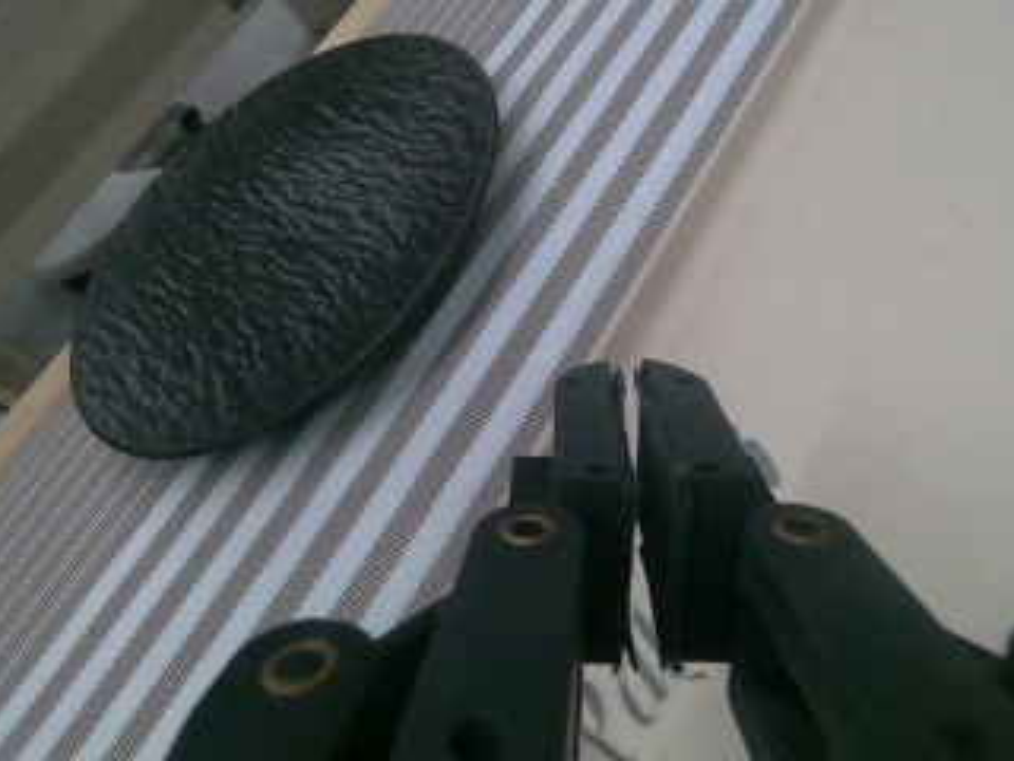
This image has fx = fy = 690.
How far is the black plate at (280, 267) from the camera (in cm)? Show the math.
Physical size: about 19.9 cm
Edge pixels: (84, 415), (489, 83)
Apparent size = sqrt((489 - 84)^2 + (415 - 83)^2) = 524 px
Depth = focal length * physical size / apparent size = 690 * 19.9 / 524 = 26.2 cm
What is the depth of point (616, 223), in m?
0.23
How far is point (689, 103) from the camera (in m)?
0.24
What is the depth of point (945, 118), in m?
0.20
